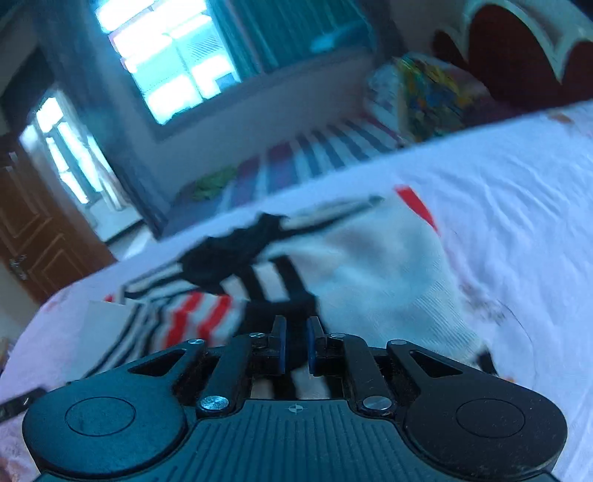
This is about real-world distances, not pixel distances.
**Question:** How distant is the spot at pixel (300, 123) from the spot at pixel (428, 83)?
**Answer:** About 87.4 centimeters.

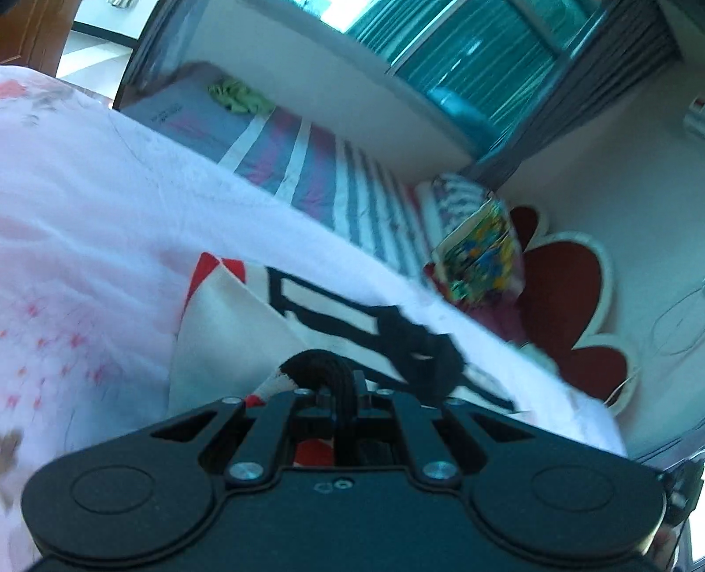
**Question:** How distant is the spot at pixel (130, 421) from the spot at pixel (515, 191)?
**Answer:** About 211.6 centimeters.

